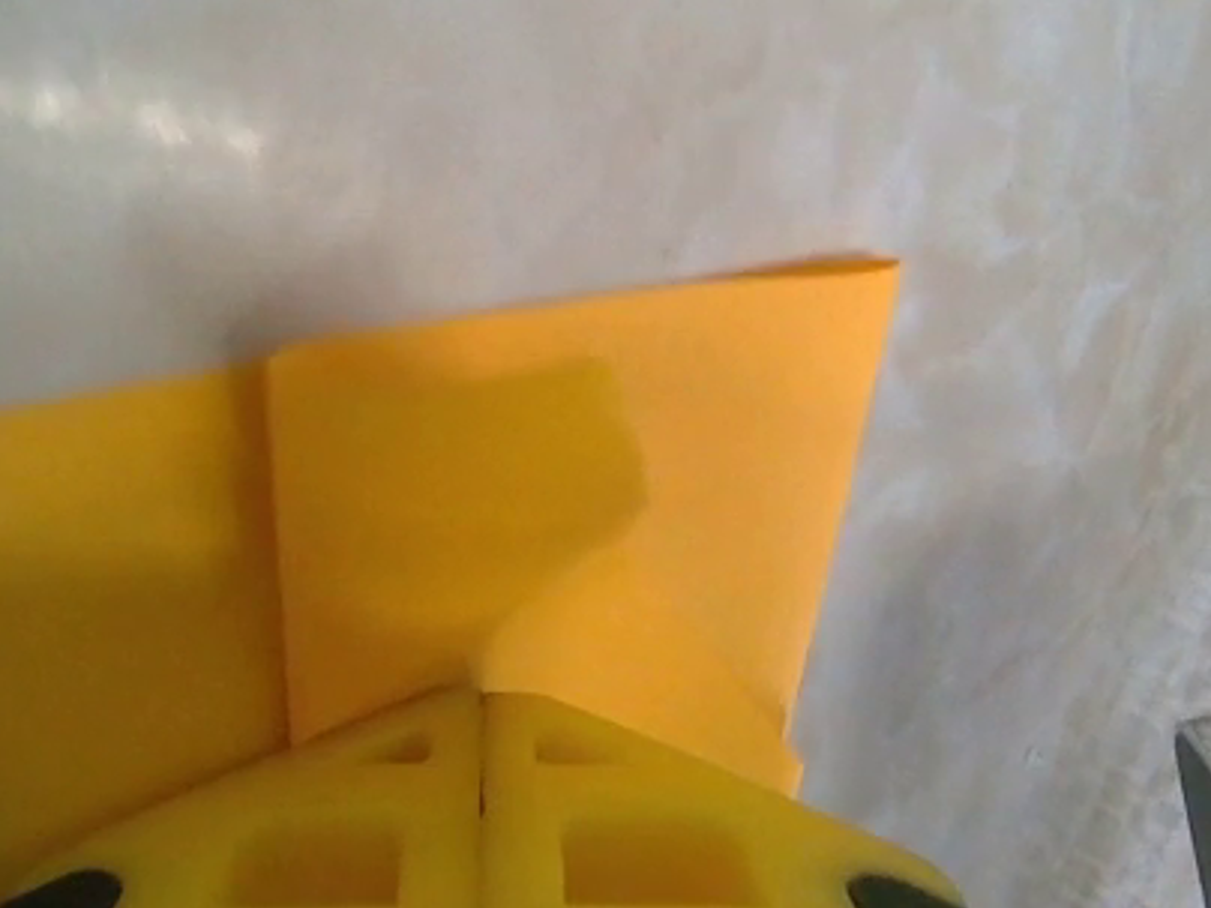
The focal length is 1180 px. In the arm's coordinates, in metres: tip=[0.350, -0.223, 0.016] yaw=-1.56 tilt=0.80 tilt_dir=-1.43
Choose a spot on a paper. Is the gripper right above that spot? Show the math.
Paper: at (553, 459)
Going straight down, the gripper lands at: (465, 738)
Offset right in the image ≈ 0.008 m
Offset up in the image ≈ 0.023 m
Image right, in the arm's axes = (cos(yaw), sin(yaw)) = (cos(-1.56), sin(-1.56)) = (0.011, -1.000)
Image up, in the arm's axes = (-sin(yaw), cos(yaw)) = (1.000, 0.011)
Move = offset right × image right + offset up × image up = 0.008 × (0.011, -1.000) + 0.023 × (1.000, 0.011) = (0.023, -0.008) m
New position = tip + move = (0.350, -0.223) + (0.023, -0.008) = (0.373, -0.231) m
Length of the move = √(0.023² + (-0.008)²) = 0.024 m
Lined up (within 0.02 m)? 0.024 ≥ 0.02, so no
